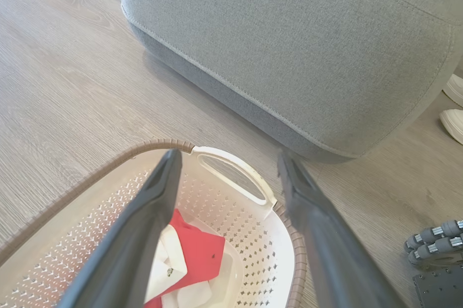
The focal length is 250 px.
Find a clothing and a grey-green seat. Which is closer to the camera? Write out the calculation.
Clothing: at (199, 258), depth ≈ 28.7 cm
Grey-green seat: at (293, 44), depth ≈ 33.0 cm
Compare the depths: 28.7 < 33.0
Answer: clothing
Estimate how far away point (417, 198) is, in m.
0.552
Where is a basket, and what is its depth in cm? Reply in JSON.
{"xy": [238, 168], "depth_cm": 27.4}
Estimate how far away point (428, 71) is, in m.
0.288
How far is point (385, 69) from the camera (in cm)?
29.3
